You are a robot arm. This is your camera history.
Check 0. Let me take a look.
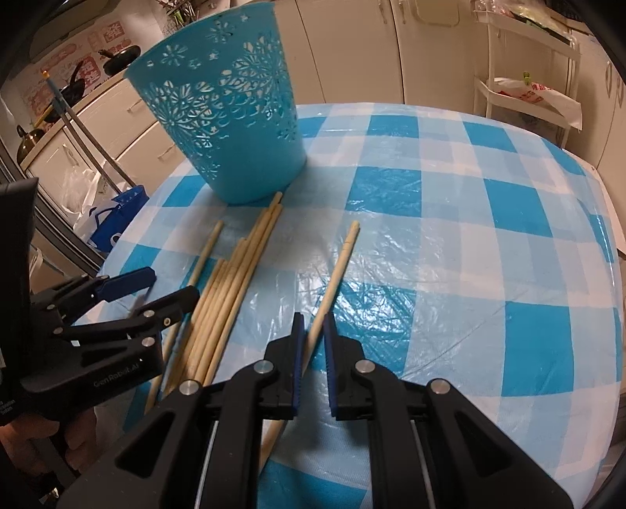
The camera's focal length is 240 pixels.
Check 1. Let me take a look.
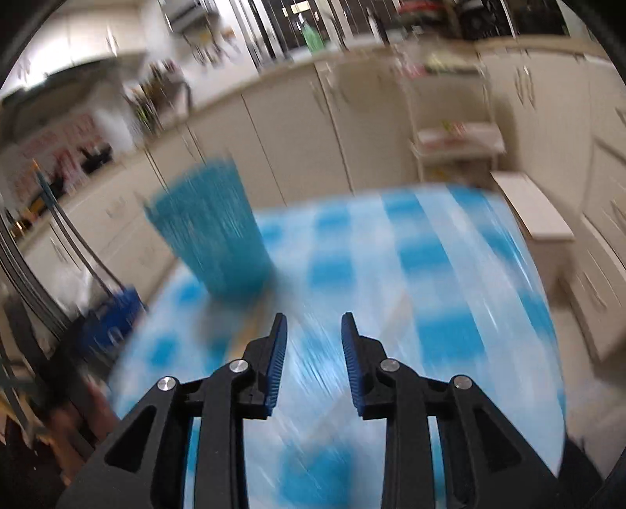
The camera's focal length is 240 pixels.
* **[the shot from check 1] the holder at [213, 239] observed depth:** 25.7 cm
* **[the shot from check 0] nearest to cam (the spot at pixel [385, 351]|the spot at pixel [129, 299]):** the spot at pixel [385, 351]
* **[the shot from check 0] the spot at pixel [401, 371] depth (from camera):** 11.3 cm
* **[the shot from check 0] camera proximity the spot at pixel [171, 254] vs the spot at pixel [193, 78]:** the spot at pixel [193, 78]
